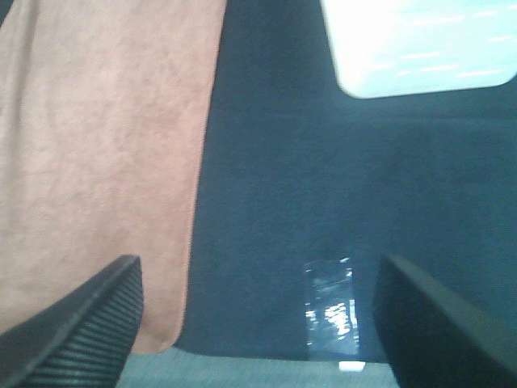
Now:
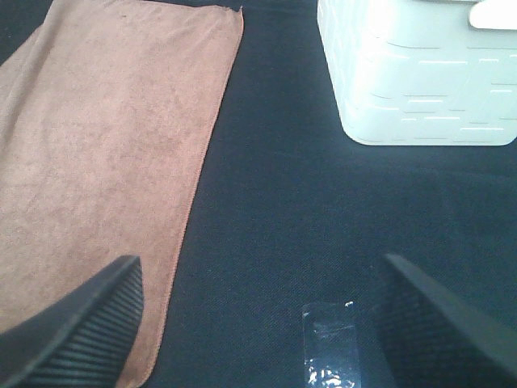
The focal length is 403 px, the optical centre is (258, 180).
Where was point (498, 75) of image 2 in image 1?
[493, 27]
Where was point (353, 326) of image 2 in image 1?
[349, 279]
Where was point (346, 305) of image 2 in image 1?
[343, 261]
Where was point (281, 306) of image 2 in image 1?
[285, 267]
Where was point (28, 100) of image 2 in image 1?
[27, 80]
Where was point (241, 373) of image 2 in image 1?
[255, 327]
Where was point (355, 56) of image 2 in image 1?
[346, 15]
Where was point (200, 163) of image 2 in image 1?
[202, 134]
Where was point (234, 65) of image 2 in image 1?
[225, 15]
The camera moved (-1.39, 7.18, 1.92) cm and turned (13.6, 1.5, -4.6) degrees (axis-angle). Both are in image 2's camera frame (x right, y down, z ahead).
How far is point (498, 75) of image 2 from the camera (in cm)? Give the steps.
Match in image 1: (493, 27)
Lens distortion: small
Without the rotation = (493, 27) rotated by (-13.6, -1.5, 4.6) degrees = (474, 148)
Disparity in y = 148 - 75 = 73 px
Pixels from centre = 148 - 180 = -32 px
Depth = (focal length * move down - pixels from centre * move ahead) / disparity = (403 * 7.18 - (-32) * 1.92) / 73 = (2893.54 - (-61.44)) / 73 = 2954.98 / 73 = 40.5 cm
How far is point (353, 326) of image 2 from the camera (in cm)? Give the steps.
Match in image 1: (349, 279)
Lens distortion: small
Without the rotation = (349, 279) rotated by (-13.6, -1.5, 4.6) degrees = (333, 395)
Disparity in y = 395 - 326 = 69 px
Pixels from centre = 395 - 180 = 215 px
Depth = (focal length * move down - pixels from centre * move ahead) / disparity = (403 * 7.18 - 215 * 1.92) / 69 = (2893.54 - 412.8) / 69 = 2480.74 / 69 = 36.0 cm
